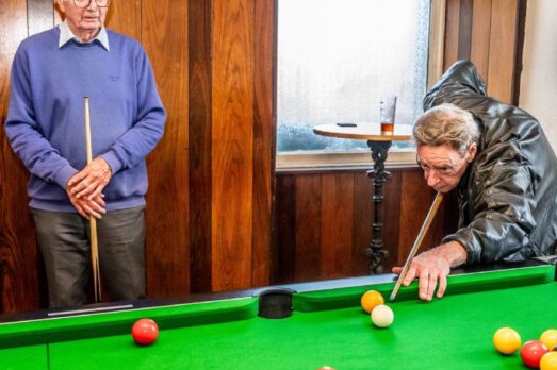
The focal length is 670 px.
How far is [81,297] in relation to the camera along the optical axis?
253cm

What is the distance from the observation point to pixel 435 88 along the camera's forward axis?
9.53 feet

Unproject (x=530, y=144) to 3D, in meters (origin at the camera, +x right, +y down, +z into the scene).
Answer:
(0.84, -0.14, 2.21)

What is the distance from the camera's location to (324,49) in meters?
3.82

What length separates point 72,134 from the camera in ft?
7.91

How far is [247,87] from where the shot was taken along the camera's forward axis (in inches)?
123

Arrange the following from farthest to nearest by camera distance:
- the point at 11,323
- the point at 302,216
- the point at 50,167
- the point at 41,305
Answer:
the point at 302,216 > the point at 41,305 > the point at 50,167 > the point at 11,323

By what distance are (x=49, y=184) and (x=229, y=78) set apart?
103 centimetres

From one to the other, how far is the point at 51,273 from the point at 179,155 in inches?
33.2

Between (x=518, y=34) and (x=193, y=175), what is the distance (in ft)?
6.17

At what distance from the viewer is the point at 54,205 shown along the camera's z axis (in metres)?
2.42

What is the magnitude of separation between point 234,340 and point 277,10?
6.80 ft

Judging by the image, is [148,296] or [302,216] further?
[302,216]

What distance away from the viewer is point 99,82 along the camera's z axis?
2.46 meters

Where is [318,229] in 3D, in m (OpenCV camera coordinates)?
(0.22, 0.24, 3.68)

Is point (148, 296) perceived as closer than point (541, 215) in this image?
No

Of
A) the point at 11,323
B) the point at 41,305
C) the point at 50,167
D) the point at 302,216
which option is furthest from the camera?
the point at 302,216

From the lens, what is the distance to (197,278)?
10.4 feet

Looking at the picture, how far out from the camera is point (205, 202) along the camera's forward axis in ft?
10.3

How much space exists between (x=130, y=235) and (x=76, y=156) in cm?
36

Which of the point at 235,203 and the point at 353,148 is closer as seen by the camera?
the point at 235,203

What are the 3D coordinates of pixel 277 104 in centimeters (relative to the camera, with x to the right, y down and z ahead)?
(-1, -43, 356)

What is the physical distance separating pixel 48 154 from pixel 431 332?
4.97ft
